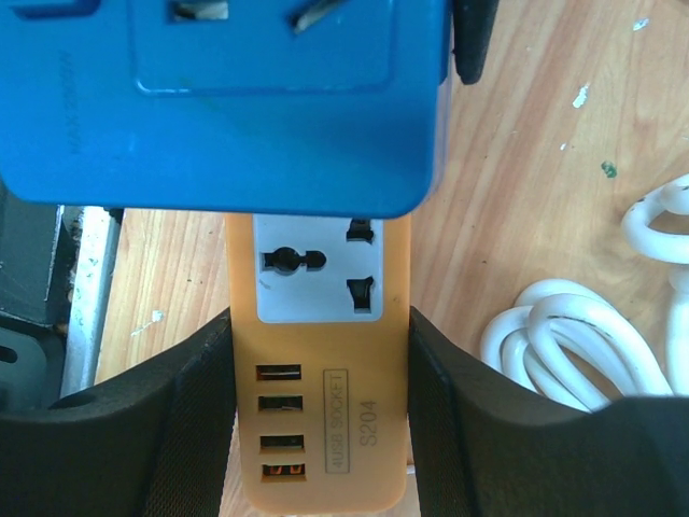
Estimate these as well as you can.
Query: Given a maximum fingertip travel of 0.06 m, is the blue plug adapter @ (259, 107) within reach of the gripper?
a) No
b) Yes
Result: a) No
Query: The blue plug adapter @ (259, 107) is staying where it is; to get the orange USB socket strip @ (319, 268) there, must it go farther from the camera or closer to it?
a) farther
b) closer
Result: b) closer
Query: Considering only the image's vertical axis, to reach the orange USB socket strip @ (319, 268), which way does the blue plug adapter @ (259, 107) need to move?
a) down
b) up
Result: a) down
